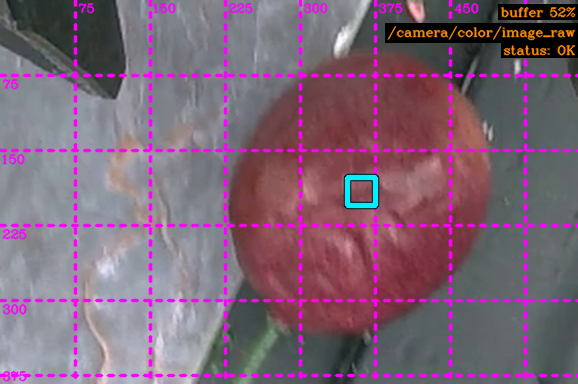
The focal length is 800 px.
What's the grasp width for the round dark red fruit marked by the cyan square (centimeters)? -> 6.2 centimeters
